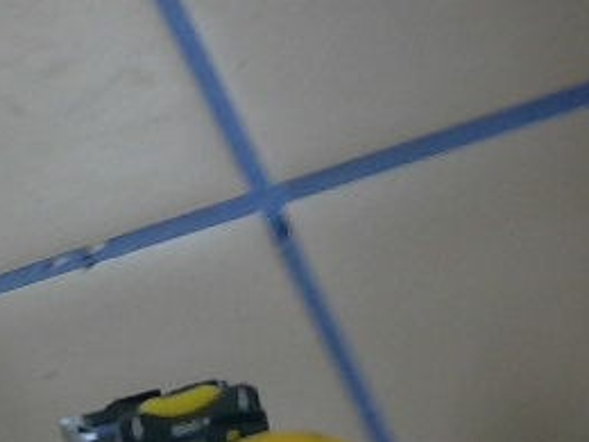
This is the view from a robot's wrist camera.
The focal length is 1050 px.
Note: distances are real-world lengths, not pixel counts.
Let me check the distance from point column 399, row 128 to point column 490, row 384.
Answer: 138 mm.
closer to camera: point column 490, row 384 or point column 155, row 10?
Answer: Point column 155, row 10.
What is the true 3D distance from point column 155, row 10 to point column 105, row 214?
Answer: 103 mm.
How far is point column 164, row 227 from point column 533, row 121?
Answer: 163 mm.
